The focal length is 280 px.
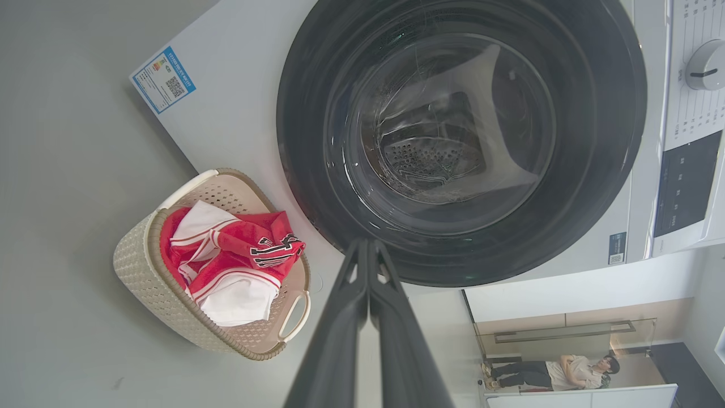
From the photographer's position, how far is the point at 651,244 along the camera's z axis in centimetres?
35.7

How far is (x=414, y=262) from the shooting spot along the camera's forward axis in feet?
1.381

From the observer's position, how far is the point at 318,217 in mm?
412

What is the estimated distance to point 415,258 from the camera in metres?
0.422
